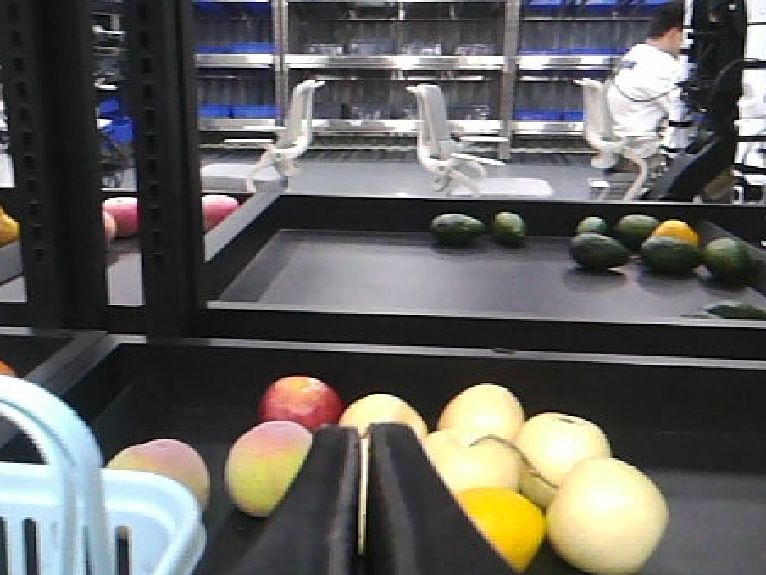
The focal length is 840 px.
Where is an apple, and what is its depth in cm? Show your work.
Location: (177, 460)
Opposite edges: (129, 447), (208, 482)
Apparent size = sqrt((208 - 129)^2 + (482 - 447)^2) = 86 px
Real size ≈ 6.6 cm
Distance = focal length * real size / apparent size = 840 * 6.6 / 86 = 64.5 cm
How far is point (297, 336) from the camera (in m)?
0.951
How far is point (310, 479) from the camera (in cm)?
9.9
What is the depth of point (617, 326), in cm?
91.5
